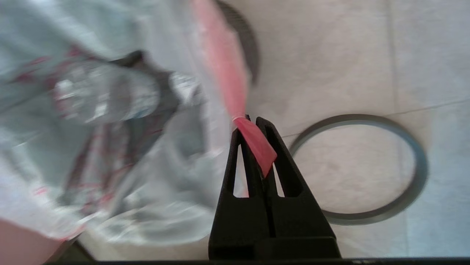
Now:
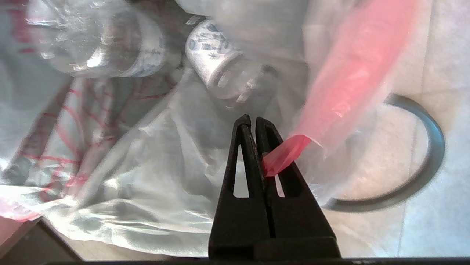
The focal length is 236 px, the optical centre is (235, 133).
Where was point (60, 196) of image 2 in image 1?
[95, 211]
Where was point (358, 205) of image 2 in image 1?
[358, 218]
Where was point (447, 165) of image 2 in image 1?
[436, 177]
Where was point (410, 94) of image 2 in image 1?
[386, 115]
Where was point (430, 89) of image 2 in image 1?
[404, 109]
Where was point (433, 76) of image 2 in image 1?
[403, 98]
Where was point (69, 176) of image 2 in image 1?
[100, 196]
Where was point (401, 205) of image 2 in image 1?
[400, 216]
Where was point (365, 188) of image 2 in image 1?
[362, 202]
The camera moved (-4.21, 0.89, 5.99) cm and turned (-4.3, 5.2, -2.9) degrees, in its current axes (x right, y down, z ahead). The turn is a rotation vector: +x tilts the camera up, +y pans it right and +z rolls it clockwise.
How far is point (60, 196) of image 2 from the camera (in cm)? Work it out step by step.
In image 1: (95, 211)
Lens distortion: small
Corrected for the turn = (95, 211) rotated by (4.3, -5.2, 2.9) degrees = (64, 188)
Disparity in y = 188 - 196 = -8 px, too small to triangulate
Estimated depth: about 17.2 cm
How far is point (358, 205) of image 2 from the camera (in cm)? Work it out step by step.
In image 1: (358, 218)
Lens distortion: small
Corrected for the turn = (358, 218) rotated by (4.3, -5.2, 2.9) degrees = (326, 201)
Disparity in x = 326 - 358 = -32 px
Pixels from centre = 326 - 235 = 91 px
Depth = (focal length * move right - pixels from centre * move ahead) / disparity = (236 * (-4.21) - 91 * 5.99) / (-32) = (-993.56 - 545.09) / (-32) = -1538.65 / (-32) = 48.1 cm
